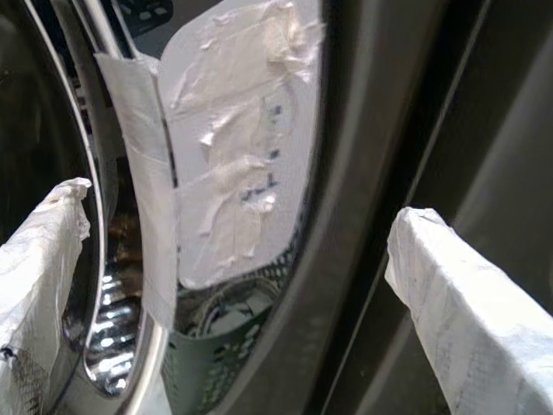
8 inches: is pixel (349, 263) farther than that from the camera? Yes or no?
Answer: Yes.
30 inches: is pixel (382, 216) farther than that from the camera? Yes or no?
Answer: No.
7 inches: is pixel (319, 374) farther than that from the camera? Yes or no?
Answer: Yes.
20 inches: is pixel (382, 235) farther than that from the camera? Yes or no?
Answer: No.
